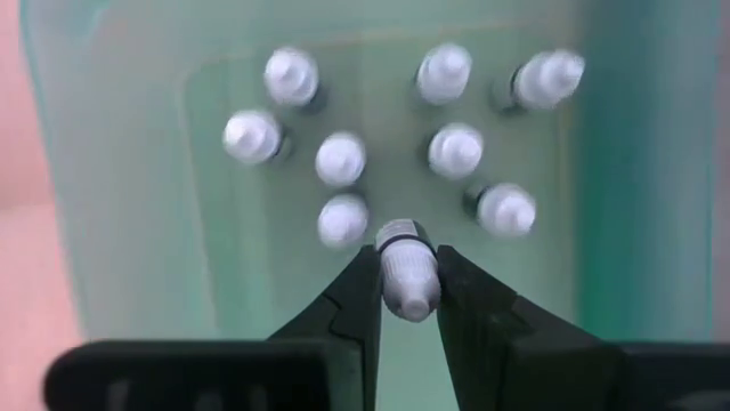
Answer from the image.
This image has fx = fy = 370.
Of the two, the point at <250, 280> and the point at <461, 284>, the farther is the point at <250, 280>.
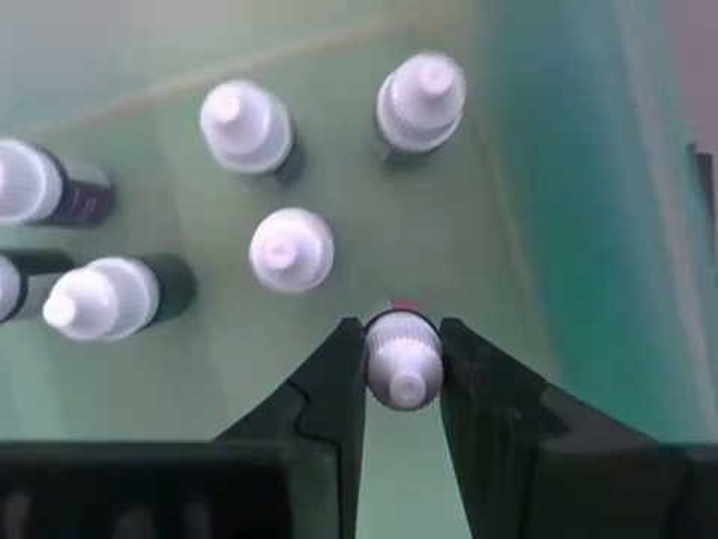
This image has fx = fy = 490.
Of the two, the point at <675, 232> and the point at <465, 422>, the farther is the point at <675, 232>.
